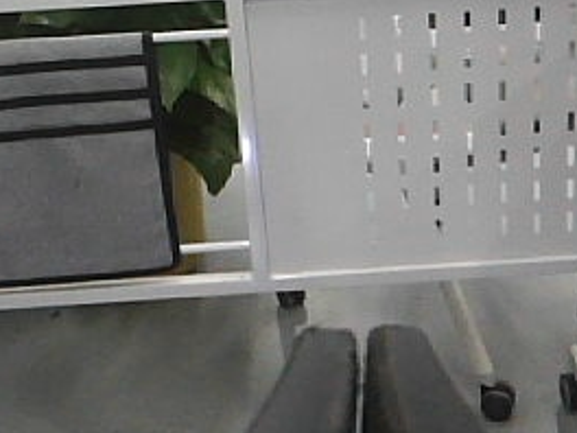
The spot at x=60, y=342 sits 203.1 centimeters from the camera.
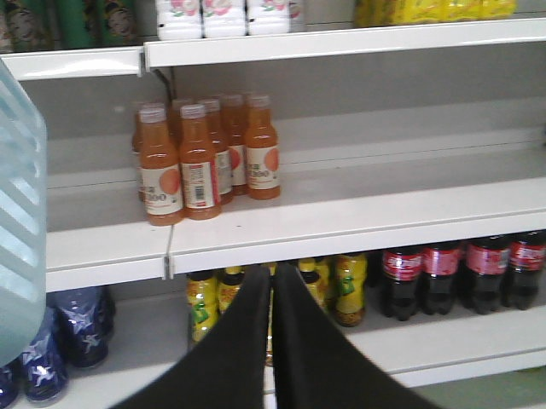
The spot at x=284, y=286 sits 10.2 centimeters from the camera.
